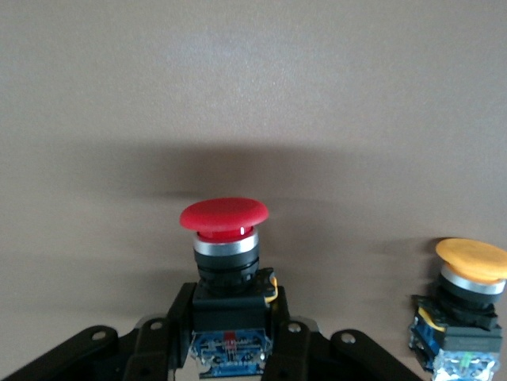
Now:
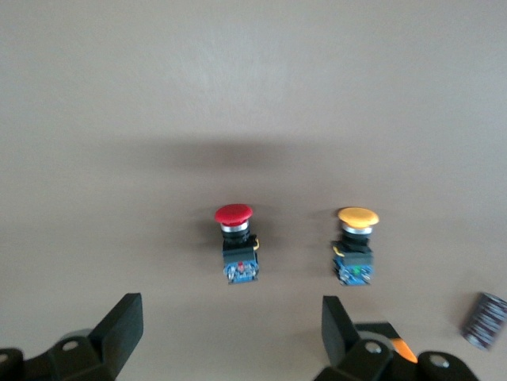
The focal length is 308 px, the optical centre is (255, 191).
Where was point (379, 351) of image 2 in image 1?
on the gripper
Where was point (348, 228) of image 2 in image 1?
[455, 277]
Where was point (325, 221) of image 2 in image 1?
[405, 258]
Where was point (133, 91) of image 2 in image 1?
out of view
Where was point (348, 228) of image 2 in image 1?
[454, 278]
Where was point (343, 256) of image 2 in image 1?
[442, 331]
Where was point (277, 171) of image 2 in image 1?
[327, 160]
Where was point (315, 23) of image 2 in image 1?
out of view
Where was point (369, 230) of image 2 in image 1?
[500, 288]
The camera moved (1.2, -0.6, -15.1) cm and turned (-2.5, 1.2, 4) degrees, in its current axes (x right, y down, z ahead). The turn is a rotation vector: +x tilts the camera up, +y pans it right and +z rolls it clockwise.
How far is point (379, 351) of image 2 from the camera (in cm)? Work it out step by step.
In image 1: it moves with the camera, so can't triangulate
Depth by eye ≈ 10.2 cm
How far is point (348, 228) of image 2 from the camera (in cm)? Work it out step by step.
In image 1: (455, 277)
Lens distortion: small
Corrected for the turn = (455, 277) rotated by (2.5, -1.2, -4) degrees = (449, 248)
Shift in x = 449 - 348 = 101 px
Pixels from centre = 449 - 255 = 194 px
Depth = (focal length * move right - pixels from centre * move ahead) / shift = (308 * 1.2 - 194 * (-15.1)) / 101 = (369.6 - (-2929.4)) / 101 = 3299 / 101 = 32.7 cm
